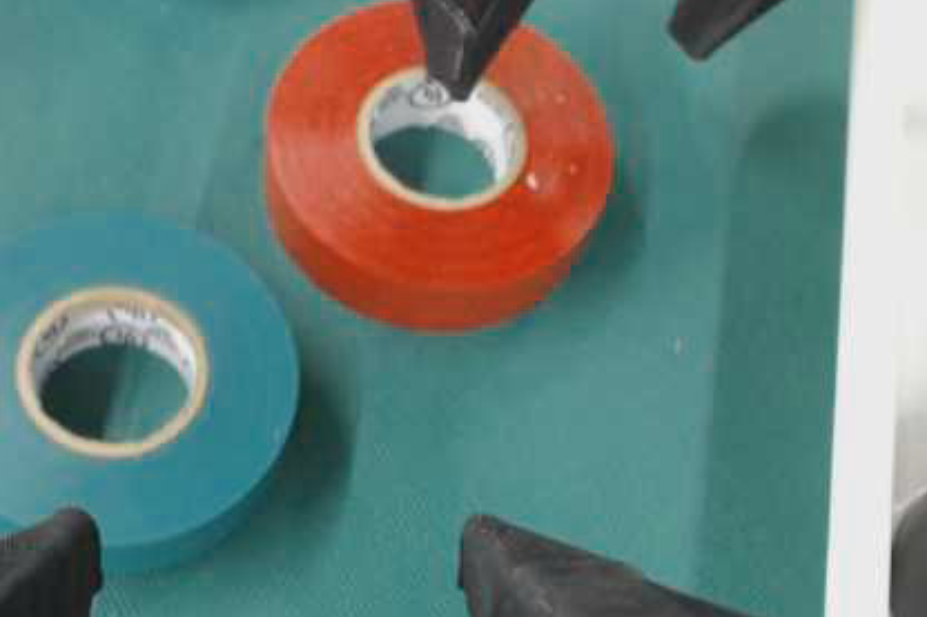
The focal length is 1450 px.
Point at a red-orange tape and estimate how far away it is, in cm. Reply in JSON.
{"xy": [406, 257], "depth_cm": 29.2}
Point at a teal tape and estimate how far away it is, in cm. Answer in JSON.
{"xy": [70, 288], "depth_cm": 28.3}
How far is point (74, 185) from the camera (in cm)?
31.5
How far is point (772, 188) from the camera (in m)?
0.330
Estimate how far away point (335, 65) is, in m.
0.308
